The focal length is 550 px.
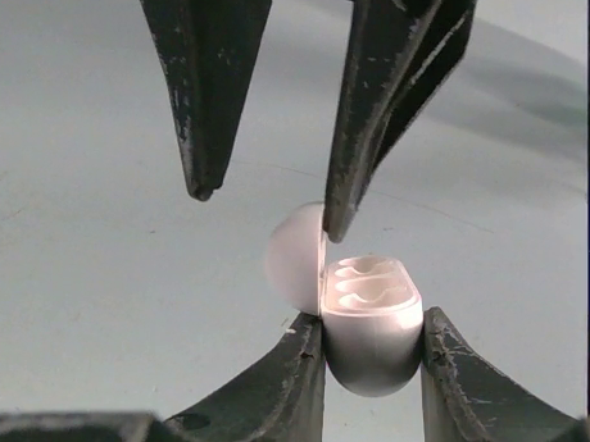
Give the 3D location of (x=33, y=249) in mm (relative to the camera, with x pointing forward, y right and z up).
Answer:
(374, -160, -18)

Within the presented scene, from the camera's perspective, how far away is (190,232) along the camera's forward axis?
1.301 ft

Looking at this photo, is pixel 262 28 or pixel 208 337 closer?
pixel 262 28

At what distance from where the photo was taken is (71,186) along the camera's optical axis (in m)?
0.396

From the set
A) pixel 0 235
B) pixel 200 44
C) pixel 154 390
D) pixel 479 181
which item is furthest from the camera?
pixel 479 181

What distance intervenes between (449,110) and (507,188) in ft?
0.290

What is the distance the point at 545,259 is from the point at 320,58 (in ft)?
0.851

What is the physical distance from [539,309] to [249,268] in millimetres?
232

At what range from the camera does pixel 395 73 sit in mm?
134

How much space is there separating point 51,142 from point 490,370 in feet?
1.244

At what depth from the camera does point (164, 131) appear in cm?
42.7

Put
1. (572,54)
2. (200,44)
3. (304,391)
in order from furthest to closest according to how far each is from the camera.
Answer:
(572,54) > (200,44) > (304,391)

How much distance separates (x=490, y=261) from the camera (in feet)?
1.412

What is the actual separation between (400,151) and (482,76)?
136mm

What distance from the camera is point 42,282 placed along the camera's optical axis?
1.200 feet

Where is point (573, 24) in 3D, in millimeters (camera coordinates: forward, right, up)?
(583, 310, 220)

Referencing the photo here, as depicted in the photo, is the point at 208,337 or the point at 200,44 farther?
the point at 208,337

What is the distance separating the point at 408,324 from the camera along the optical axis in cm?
12.0

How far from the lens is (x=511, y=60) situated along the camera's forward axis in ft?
1.757

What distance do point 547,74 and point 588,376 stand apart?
0.307 m

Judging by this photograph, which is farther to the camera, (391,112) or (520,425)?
(391,112)

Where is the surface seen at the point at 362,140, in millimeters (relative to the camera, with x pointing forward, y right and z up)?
(147, 18, 21)

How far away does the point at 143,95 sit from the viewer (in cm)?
43.7
